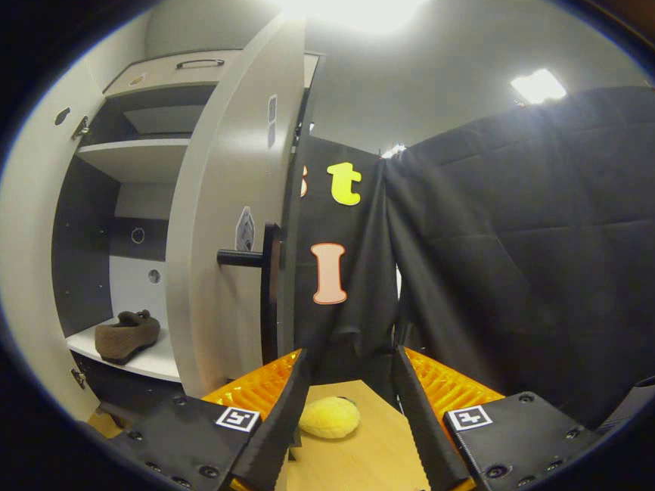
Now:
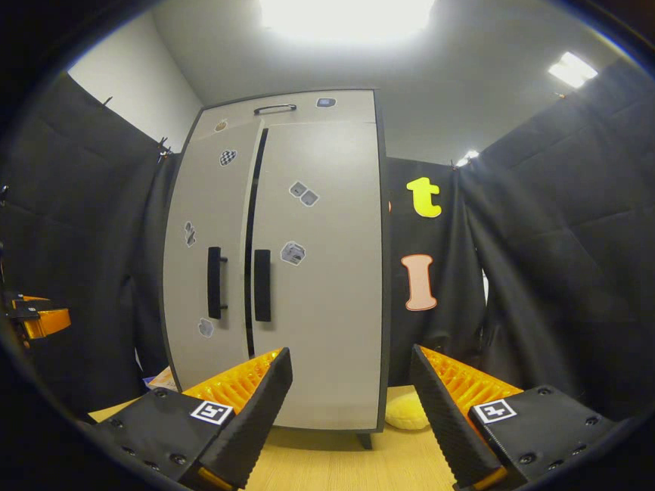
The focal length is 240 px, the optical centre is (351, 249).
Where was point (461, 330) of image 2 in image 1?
[372, 327]
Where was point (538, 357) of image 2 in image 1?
[456, 360]
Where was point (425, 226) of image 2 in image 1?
[340, 214]
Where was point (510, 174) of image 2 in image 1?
[443, 171]
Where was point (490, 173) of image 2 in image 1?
[418, 168]
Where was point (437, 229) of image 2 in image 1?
[353, 219]
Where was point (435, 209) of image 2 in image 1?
[354, 197]
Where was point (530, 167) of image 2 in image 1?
[467, 167]
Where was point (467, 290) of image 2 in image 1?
[380, 286]
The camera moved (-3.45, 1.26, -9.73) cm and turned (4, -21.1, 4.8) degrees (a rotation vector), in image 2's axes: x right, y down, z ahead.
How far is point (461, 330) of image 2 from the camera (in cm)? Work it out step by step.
Same point in image 1: (372, 327)
Lens distortion: too large to triangulate
Depth ≈ 112.2 cm
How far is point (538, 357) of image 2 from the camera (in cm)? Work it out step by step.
Same point in image 1: (456, 360)
Lens distortion: too large to triangulate
Depth ≈ 65.2 cm
